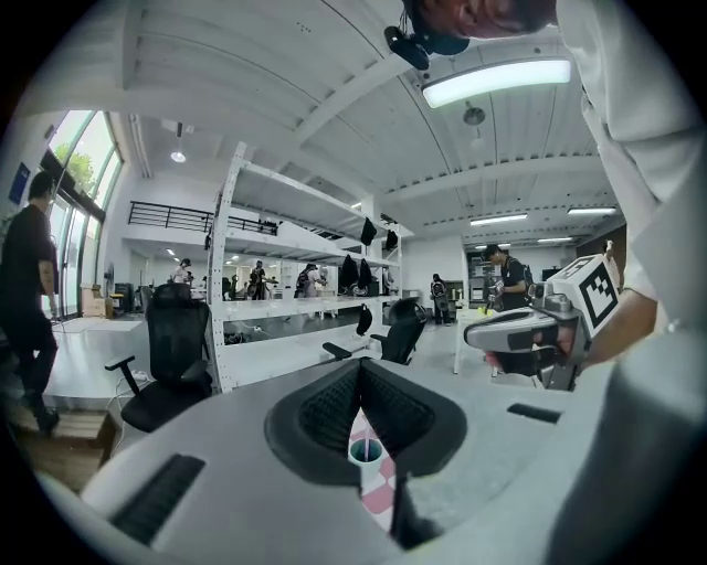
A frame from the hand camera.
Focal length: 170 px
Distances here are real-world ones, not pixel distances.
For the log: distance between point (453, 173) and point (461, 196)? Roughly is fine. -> 0.9m
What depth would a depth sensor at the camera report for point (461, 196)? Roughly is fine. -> 2.8m from the camera.
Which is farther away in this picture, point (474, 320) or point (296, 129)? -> Looks like point (474, 320).
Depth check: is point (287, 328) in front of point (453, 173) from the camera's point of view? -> nope
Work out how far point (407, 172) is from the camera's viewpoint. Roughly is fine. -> I'd estimate 2.2m.
